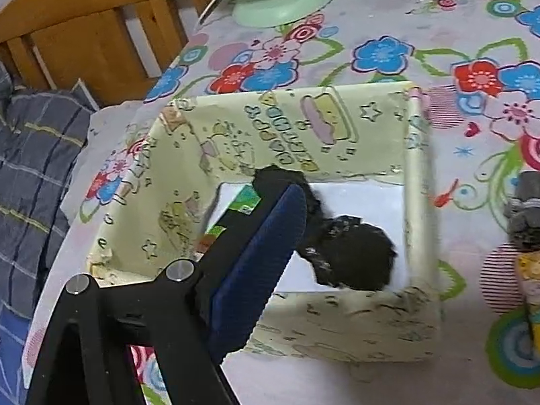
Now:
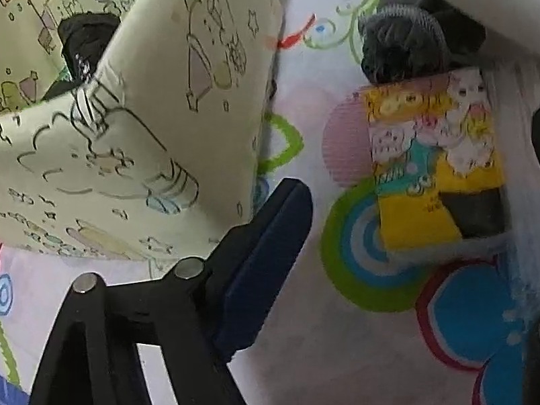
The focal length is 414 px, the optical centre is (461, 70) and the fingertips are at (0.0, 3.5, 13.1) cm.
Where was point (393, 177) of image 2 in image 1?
out of view
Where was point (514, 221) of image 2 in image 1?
out of view
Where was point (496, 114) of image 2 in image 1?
out of view
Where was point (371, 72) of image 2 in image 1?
[518, 240]
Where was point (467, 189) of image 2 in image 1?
out of view
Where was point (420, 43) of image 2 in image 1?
out of view
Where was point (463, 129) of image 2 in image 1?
out of view
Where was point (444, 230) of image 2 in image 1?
out of view
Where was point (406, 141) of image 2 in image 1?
out of view
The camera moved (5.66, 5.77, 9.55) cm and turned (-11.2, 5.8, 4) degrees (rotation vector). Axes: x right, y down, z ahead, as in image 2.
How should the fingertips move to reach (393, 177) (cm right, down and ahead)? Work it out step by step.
In image 1: out of view, so can't triangulate
Estimated depth ≈ 13.8 cm
Right of the camera = (x − centre x) × depth / focal length = (393 − 461) × 13.8 / 414 = -2.3 cm
Down from the camera = (y − centre y) × depth / focal length = (177 − 70) × 13.8 / 414 = 3.6 cm
Offset = (right, down, depth) − fingertips = (-2.3, 3.6, 13.8) − (0.0, 3.5, 13.1) = (-2.3, 0.1, 0.7) cm
Between the fingers? maybe
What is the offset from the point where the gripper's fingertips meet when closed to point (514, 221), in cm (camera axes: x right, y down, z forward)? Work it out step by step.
In image 1: out of view, so can't triangulate
Estimated depth ≈ 12.2 cm
Right of the camera ≈ 1.7 cm
Down from the camera ≈ 4.7 cm
Offset = (right, down, depth) − fingertips = (1.7, 4.7, 12.2) − (0.0, 3.5, 13.1) = (1.7, 1.2, -0.9) cm
Between the fingers? yes
